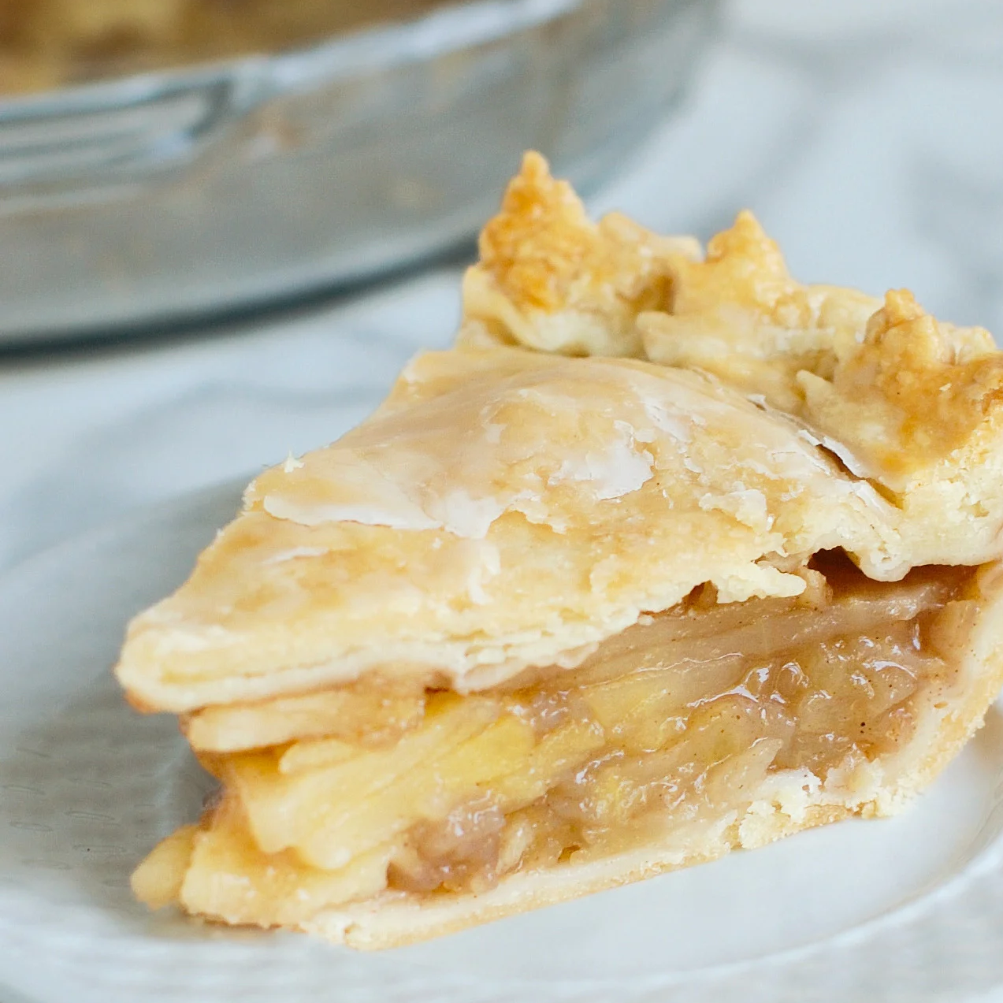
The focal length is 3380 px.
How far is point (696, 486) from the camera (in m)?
0.358
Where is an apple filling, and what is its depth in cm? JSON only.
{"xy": [552, 754], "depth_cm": 35.9}
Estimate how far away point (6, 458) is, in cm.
48.6
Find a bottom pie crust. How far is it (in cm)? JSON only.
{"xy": [780, 792], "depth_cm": 36.7}
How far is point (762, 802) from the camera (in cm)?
36.7
